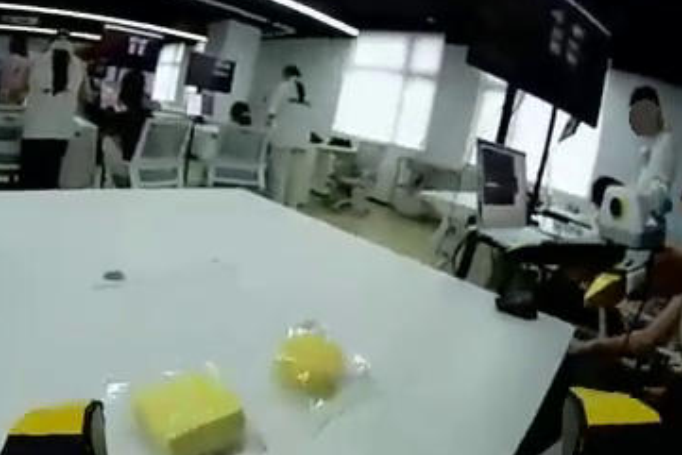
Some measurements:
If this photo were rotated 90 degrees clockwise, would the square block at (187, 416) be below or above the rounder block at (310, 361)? above
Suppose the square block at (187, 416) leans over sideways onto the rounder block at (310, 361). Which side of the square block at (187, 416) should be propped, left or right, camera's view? right
